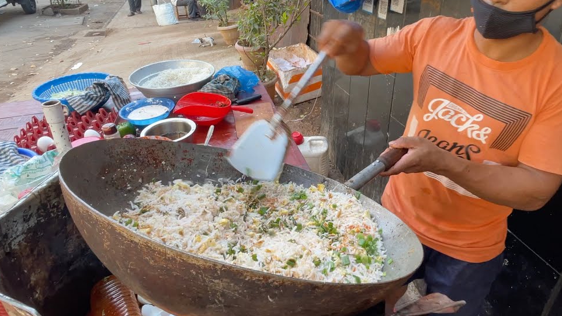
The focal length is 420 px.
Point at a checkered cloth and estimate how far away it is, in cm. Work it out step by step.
Position in the image: (101, 94)
Edges: (69, 104), (126, 88)
Size in the image = √((126 - 69)² + (104 - 88)²) = 59 px
True size ≈ 23.5 cm
Distance = focal length · true size / size in the image = 420 · 23.5 / 59 = 167.3 cm
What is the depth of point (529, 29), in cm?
90.7
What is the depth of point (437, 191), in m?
1.089
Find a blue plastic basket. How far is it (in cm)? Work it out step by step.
Position in the image: (69, 85)
Edges: (32, 93), (108, 75)
Size in the image = √((108 - 32)² + (93 - 75)²) = 78 px
True size ≈ 33.1 cm
Distance = focal length · true size / size in the image = 420 · 33.1 / 78 = 178.2 cm
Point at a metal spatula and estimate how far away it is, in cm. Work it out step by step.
Position in the image: (269, 137)
Edges: (245, 174), (321, 52)
Size in the image = √((321 - 245)² + (174 - 52)²) = 144 px
True size ≈ 35.0 cm
Distance = focal length · true size / size in the image = 420 · 35.0 / 144 = 102.1 cm
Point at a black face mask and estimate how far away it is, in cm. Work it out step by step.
Position in the image: (505, 18)
Edges: (475, 20), (550, 12)
Size in the image = √((550 - 475)² + (20 - 12)²) = 75 px
True size ≈ 16.4 cm
Distance = focal length · true size / size in the image = 420 · 16.4 / 75 = 91.8 cm
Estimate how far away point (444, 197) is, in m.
1.081
